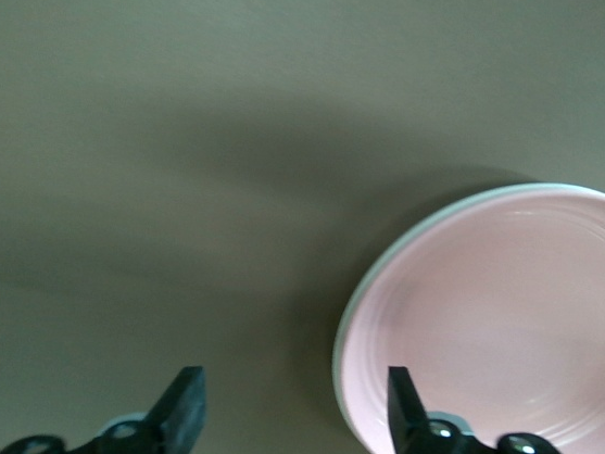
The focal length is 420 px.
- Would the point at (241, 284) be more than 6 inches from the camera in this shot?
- yes
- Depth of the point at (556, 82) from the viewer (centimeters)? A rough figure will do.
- The point at (556, 82) sits about 20 centimeters away.
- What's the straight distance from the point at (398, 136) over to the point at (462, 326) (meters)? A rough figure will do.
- Looks like 0.12 meters.
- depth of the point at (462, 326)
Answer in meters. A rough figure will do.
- Close to 0.24 meters.
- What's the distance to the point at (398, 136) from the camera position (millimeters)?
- Roughly 205 millimeters from the viewpoint.
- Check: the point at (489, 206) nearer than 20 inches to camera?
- yes
